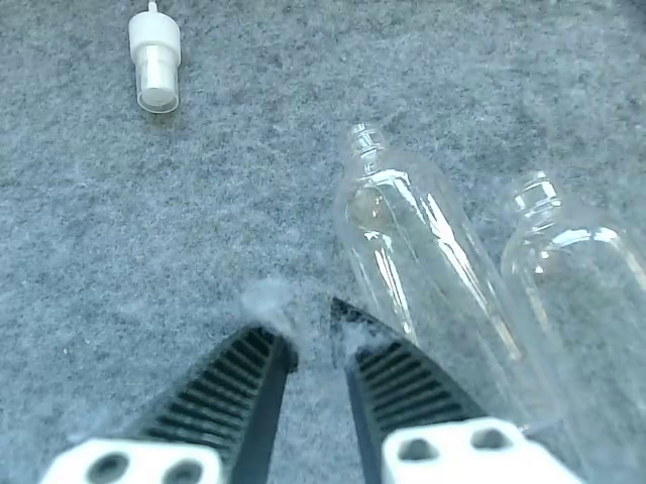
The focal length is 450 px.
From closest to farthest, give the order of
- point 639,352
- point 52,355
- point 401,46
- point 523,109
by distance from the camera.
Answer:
1. point 639,352
2. point 52,355
3. point 523,109
4. point 401,46

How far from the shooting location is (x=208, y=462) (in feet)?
0.212

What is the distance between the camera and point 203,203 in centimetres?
19.1

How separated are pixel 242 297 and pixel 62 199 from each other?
96mm

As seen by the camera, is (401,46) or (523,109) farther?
(401,46)

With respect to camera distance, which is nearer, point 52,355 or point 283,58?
point 52,355

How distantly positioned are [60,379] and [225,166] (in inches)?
4.08

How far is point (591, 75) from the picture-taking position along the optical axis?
0.197 metres

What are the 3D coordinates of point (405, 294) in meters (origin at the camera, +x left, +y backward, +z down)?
(-0.030, -0.165, 0.020)

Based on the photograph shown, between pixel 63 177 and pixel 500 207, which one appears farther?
pixel 63 177

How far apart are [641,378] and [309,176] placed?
0.451ft

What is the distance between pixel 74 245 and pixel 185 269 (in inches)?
1.98

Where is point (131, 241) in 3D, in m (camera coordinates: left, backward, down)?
(0.078, -0.188, 0.000)

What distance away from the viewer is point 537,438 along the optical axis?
0.470ft

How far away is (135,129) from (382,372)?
0.172 metres

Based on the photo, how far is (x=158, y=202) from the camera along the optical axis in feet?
0.636

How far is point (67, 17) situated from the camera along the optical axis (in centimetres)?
24.6

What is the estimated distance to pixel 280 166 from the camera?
0.638ft

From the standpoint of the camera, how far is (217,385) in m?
0.092

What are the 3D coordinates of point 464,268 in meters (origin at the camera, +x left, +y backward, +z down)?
(-0.051, -0.162, 0.010)

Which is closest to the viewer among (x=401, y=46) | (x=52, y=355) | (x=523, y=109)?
(x=52, y=355)

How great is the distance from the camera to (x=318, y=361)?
161 mm

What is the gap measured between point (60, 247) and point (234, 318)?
0.272ft
